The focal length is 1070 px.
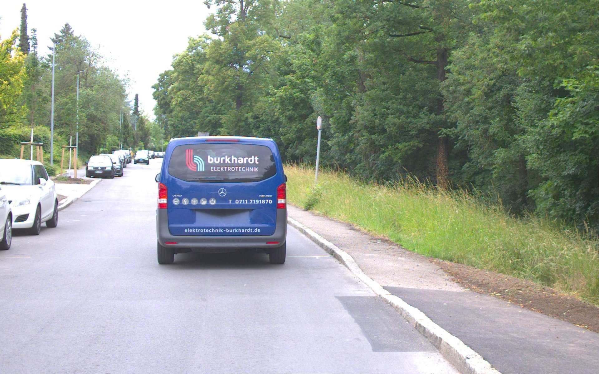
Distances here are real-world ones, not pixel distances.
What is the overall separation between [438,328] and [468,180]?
37.7 meters

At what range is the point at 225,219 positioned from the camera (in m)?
14.3

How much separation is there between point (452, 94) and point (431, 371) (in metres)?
34.3

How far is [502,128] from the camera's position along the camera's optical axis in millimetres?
36907

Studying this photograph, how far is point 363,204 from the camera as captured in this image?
26.2 meters

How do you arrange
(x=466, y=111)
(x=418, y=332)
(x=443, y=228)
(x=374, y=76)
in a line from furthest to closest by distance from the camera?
(x=374, y=76)
(x=466, y=111)
(x=443, y=228)
(x=418, y=332)

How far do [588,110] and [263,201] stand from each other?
546 inches

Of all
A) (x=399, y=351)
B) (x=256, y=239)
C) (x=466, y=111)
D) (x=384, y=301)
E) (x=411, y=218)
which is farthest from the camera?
(x=466, y=111)

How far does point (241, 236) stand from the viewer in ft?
47.1

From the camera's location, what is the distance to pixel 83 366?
7.94m

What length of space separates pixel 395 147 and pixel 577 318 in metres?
39.1

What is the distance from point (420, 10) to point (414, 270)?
32.5 metres

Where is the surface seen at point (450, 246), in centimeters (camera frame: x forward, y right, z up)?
(1865, 266, -109)

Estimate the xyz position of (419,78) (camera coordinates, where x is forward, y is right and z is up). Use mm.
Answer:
(46062, 5252, 4489)

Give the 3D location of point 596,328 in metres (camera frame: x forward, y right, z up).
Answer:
(10.13, 2.84, -1.36)

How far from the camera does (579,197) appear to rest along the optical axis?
30.1 metres

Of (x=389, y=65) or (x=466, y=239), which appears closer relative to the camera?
(x=466, y=239)

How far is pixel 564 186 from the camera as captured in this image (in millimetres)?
31818

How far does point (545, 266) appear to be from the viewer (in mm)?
17634

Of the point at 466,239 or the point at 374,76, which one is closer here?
the point at 466,239

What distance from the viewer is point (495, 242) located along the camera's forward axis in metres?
18.6

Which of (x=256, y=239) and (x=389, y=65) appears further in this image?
(x=389, y=65)

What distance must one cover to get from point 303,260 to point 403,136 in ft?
105
